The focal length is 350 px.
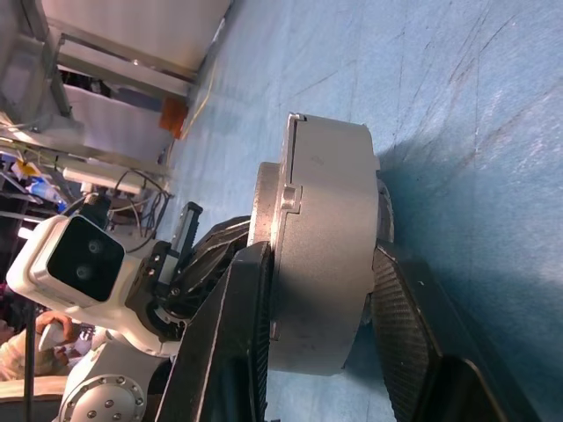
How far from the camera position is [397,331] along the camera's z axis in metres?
0.073

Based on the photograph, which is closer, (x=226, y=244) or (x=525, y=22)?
(x=525, y=22)

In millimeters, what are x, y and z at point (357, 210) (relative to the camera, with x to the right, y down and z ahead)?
(21, 0, 91)

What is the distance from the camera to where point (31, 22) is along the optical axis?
0.794 meters

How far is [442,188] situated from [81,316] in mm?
206

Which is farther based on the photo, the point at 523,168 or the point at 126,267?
the point at 126,267

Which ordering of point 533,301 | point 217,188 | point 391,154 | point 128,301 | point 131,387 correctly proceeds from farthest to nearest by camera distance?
point 217,188, point 131,387, point 128,301, point 391,154, point 533,301

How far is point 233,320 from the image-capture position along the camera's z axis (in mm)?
67

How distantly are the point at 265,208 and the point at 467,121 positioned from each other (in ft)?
0.237

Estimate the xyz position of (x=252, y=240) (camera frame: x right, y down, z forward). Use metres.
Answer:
(-0.007, 0.009, 0.107)

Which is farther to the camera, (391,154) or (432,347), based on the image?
(391,154)

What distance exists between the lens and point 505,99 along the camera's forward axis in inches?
4.03

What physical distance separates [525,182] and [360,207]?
0.045 meters

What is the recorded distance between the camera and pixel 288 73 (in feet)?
0.945

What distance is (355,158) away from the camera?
0.334ft

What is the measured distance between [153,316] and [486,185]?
0.184 m

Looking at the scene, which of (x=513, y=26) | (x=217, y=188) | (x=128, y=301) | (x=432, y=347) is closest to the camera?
(x=432, y=347)

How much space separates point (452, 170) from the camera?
114mm

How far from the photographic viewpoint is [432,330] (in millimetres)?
62

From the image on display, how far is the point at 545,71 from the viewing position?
0.094m

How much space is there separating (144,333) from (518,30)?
0.223 meters

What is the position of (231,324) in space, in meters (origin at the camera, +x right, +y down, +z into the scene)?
(-0.008, 0.021, 0.066)
